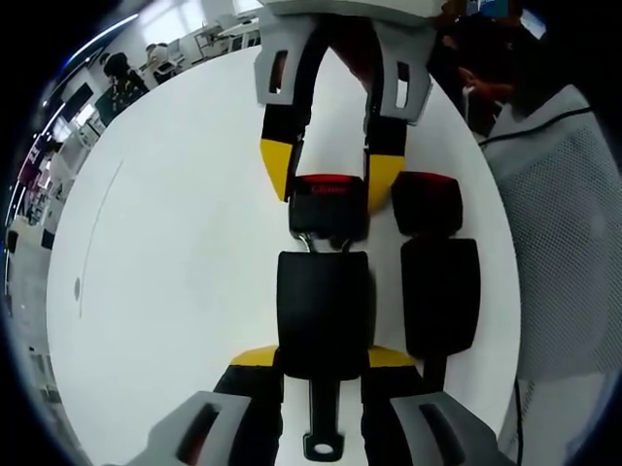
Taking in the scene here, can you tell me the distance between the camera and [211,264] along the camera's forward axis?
0.485ft

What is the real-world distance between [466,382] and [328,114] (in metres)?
0.29

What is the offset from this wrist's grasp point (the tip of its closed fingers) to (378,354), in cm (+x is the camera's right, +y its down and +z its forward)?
(2.5, -0.6, -2.8)

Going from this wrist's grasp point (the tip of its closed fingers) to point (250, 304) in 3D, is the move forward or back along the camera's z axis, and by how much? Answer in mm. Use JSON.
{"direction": "forward", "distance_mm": 22}

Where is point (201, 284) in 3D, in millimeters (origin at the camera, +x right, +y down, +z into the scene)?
(-94, 30, 144)

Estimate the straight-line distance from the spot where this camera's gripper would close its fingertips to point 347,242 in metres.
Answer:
0.07

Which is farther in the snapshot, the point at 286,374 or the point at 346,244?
the point at 346,244

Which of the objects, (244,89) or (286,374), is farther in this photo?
(244,89)

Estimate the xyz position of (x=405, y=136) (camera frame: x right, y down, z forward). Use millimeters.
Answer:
(50, -64, 100)

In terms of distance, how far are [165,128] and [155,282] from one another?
10.11 inches

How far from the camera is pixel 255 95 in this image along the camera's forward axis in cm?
21.7

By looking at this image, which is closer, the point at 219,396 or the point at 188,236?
the point at 219,396

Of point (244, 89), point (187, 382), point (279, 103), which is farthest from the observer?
point (244, 89)

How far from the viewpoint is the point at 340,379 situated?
0.10 meters

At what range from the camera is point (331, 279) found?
10.7 centimetres

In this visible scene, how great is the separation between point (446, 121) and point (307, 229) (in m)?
0.23

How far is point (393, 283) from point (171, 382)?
0.21 meters

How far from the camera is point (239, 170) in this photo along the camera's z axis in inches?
6.84

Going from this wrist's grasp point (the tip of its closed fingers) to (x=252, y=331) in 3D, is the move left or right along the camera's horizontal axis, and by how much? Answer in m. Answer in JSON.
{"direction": "left", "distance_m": 0.051}

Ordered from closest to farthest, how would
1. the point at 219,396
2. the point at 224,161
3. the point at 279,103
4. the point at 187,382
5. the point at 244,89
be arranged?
the point at 219,396 < the point at 279,103 < the point at 187,382 < the point at 224,161 < the point at 244,89

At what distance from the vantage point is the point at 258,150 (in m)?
0.18

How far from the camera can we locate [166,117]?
235 mm

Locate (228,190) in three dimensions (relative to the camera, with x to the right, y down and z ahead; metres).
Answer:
(-0.081, -0.051, 0.168)

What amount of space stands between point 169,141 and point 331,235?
0.27 meters

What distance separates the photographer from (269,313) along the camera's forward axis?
13.5 cm

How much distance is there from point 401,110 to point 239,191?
141 millimetres

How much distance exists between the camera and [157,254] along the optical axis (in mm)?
154
